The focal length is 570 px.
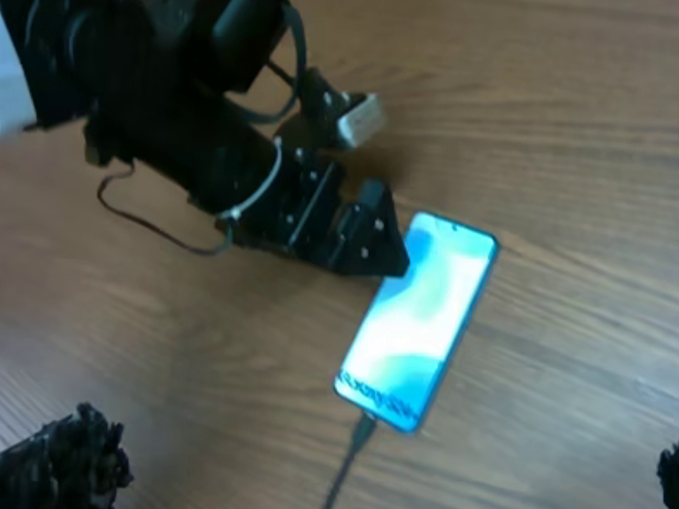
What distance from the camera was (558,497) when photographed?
35.3 cm

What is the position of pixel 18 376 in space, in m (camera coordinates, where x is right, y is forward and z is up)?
(-0.314, 0.597, -0.119)

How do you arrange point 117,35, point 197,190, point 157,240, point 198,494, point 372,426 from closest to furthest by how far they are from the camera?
point 117,35 → point 197,190 → point 372,426 → point 198,494 → point 157,240

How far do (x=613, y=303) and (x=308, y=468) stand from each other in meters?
0.26

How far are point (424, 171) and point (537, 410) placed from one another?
0.688 feet

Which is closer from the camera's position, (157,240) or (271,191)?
(271,191)

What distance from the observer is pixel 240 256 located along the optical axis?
0.52 metres

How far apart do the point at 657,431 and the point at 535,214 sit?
170mm

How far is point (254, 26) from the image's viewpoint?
12.60 inches

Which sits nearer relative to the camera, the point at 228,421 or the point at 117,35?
the point at 117,35

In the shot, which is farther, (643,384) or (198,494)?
(198,494)

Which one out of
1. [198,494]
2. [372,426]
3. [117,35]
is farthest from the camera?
[198,494]

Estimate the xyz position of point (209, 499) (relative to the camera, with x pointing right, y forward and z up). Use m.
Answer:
(-0.100, 0.463, -0.192)

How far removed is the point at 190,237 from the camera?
55.6 centimetres

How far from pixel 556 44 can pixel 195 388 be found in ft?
1.39

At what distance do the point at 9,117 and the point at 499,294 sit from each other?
314 mm

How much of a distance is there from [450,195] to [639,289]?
160mm

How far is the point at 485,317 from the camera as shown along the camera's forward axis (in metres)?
0.41

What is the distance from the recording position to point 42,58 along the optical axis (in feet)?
0.79

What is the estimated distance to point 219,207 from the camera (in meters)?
0.35

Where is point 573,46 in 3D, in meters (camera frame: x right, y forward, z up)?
(0.195, 0.442, 0.173)

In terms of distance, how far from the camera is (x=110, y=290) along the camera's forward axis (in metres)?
0.58

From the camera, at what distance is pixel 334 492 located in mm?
419
